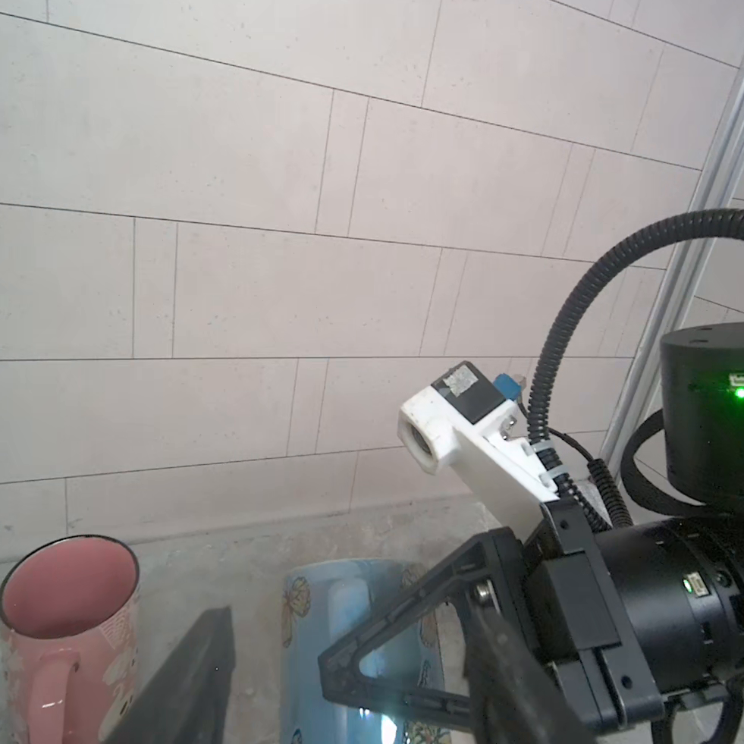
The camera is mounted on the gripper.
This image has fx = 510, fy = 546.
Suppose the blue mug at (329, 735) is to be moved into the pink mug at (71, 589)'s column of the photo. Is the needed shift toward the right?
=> no
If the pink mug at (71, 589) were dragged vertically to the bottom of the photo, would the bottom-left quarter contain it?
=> yes
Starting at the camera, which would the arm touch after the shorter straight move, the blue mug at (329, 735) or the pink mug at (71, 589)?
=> the blue mug
